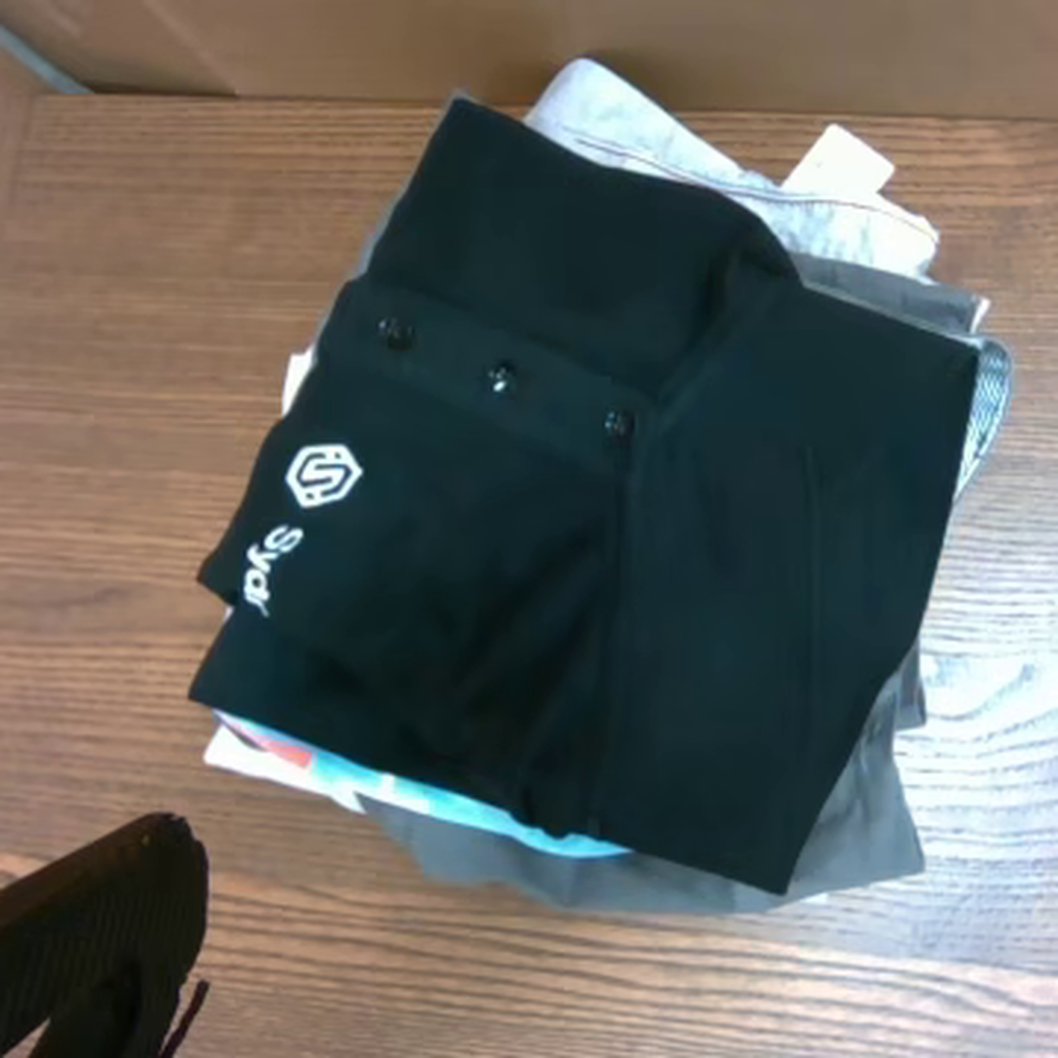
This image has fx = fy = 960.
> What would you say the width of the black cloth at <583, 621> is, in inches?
8.4 inches or so.
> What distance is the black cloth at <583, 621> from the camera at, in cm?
The depth is 28.8 centimeters.
